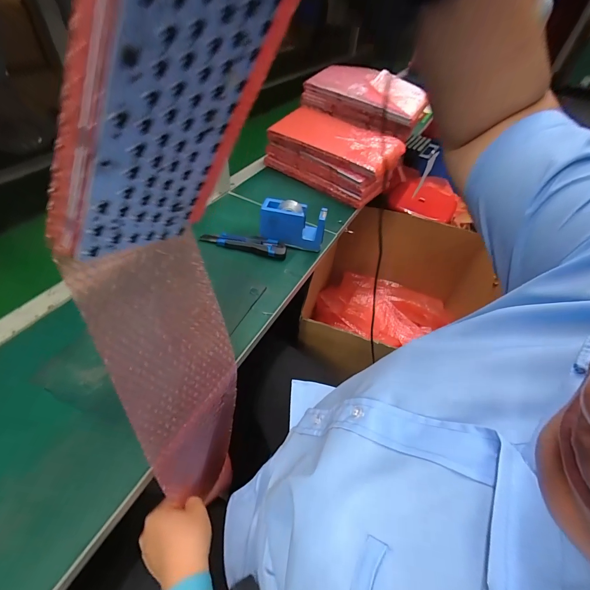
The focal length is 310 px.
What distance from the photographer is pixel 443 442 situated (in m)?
0.191

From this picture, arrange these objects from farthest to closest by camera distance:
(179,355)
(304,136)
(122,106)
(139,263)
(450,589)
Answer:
(304,136)
(179,355)
(139,263)
(122,106)
(450,589)

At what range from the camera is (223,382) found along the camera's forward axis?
43.5cm

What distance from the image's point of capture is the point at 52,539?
337 mm

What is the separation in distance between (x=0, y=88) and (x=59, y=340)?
0.739m

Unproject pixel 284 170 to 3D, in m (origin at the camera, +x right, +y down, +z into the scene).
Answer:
(-0.028, -0.344, 0.852)

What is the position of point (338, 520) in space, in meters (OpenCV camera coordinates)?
(0.027, 0.140, 0.190)

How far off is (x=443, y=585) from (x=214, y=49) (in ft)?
1.113

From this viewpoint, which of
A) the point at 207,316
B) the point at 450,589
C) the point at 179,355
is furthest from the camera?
the point at 207,316

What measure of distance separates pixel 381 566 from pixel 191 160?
31.9 centimetres

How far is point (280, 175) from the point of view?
2.821ft

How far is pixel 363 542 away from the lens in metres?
0.175

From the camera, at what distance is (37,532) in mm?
335

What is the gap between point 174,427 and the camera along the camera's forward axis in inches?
14.68

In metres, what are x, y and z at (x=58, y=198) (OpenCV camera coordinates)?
(-0.181, -0.074, 0.236)

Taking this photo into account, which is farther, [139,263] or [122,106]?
[139,263]

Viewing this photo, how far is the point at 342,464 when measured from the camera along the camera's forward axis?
218mm

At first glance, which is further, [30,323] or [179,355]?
[30,323]

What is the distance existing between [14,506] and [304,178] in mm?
801

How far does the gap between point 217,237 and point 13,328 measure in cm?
35.4

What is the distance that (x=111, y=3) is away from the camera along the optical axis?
0.509ft

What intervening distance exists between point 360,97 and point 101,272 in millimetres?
817

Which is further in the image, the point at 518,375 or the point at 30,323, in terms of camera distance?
the point at 30,323
